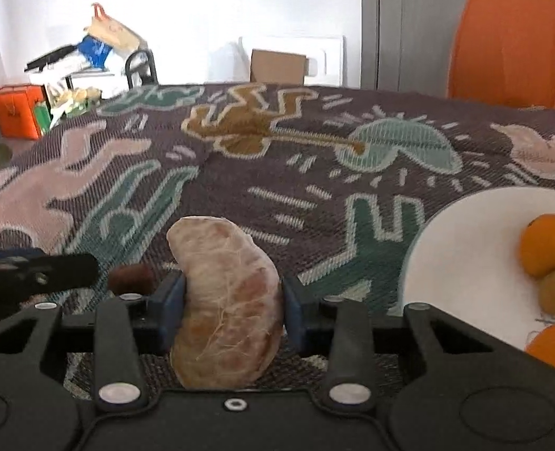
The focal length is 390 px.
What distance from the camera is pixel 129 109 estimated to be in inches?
17.42

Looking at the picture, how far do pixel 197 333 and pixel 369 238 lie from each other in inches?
6.30

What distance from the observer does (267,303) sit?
0.124m

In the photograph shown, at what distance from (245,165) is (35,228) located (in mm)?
182

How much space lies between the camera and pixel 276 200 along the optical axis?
289mm

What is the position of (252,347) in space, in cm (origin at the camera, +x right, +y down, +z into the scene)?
(-0.7, 3.8, 11.7)

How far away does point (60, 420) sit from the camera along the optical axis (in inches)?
1.84

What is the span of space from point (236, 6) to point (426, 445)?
5.849 feet

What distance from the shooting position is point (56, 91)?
1.756m

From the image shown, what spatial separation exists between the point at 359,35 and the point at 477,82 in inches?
42.05

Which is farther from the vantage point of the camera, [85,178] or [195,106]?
[195,106]

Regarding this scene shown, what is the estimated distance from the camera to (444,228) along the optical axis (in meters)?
0.206

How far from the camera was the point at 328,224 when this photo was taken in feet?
0.867

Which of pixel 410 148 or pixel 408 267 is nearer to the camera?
pixel 408 267

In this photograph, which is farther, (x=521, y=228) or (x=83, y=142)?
(x=83, y=142)

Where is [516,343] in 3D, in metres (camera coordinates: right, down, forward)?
(0.129, 0.066, 0.176)

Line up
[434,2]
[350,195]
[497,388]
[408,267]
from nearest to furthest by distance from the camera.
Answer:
[497,388] < [408,267] < [350,195] < [434,2]

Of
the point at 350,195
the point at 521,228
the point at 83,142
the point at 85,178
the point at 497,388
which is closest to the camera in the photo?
the point at 497,388

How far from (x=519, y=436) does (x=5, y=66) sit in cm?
287.5

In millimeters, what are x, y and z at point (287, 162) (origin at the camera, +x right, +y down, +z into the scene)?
(9, -53, 330)

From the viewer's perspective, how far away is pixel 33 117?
1.950 m

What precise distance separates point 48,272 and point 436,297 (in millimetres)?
177

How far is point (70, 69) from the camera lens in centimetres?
165.8
